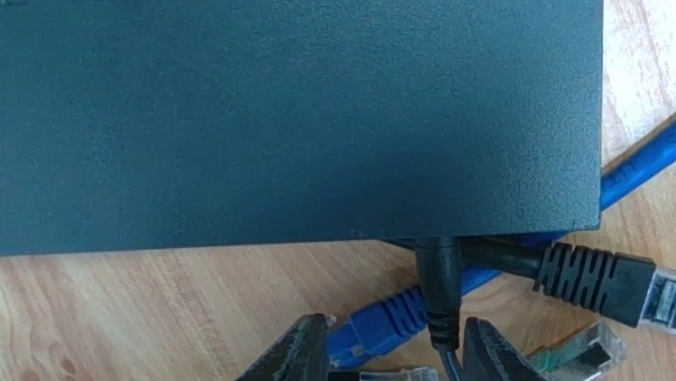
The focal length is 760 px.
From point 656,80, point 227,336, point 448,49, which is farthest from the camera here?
point 227,336

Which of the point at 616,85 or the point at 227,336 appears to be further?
the point at 227,336

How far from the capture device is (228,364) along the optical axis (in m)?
0.180

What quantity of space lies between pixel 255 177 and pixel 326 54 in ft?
0.081

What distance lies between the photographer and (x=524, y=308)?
0.164 m

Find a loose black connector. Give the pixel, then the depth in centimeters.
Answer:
[638,289], 14.2 centimeters

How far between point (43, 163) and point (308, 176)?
0.156 feet

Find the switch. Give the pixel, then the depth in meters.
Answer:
(133, 32), 0.131 meters

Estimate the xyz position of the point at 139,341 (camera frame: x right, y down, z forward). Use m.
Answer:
(-0.047, 0.036, 0.182)

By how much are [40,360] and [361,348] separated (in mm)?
83

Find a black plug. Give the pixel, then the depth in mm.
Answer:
(439, 270), 143 mm

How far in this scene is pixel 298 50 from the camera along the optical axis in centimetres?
12.7

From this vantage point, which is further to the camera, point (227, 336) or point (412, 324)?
point (227, 336)

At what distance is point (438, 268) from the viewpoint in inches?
5.61

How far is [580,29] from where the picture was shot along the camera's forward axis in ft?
0.391

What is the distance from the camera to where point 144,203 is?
13.8 cm

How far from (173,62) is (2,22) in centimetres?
3.0

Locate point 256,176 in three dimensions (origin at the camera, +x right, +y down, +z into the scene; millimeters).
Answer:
(-14, -2, 134)

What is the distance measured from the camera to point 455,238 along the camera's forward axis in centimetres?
14.1

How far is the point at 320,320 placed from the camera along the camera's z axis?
0.153 m
